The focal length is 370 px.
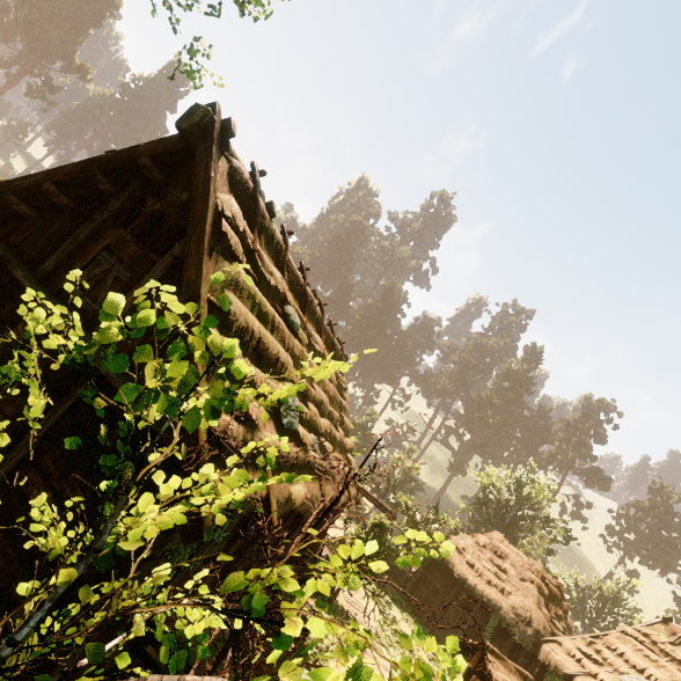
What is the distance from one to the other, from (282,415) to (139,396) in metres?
5.25

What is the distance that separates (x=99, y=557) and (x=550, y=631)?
22.9m

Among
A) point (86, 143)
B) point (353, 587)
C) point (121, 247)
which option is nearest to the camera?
point (353, 587)

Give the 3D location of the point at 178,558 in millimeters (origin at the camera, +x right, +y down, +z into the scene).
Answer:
(-2343, 3168, 5287)

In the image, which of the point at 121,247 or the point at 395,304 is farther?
the point at 395,304

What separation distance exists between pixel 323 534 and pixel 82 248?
1281cm

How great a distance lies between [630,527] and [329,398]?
6292 cm

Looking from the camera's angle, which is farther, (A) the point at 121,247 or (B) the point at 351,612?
(B) the point at 351,612

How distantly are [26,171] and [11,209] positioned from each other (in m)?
92.6

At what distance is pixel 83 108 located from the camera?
239ft

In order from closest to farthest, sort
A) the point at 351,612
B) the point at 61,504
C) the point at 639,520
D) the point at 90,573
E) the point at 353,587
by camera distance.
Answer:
1. the point at 353,587
2. the point at 90,573
3. the point at 61,504
4. the point at 351,612
5. the point at 639,520

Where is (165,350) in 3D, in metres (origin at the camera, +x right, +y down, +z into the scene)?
(-2.66, 0.15, 5.55)

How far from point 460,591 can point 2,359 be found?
2295 centimetres

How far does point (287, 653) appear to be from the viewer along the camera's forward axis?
26.7 ft

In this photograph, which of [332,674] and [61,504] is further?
[61,504]

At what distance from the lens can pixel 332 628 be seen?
1.57m

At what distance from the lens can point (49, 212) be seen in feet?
24.1

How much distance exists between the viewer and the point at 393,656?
13720 mm

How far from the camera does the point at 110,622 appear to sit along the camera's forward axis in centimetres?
501

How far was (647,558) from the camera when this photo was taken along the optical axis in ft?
163

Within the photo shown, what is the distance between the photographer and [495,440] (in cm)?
6241

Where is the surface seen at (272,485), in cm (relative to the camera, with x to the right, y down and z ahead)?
(-113, 242, 611)

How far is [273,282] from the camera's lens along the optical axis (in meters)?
8.04
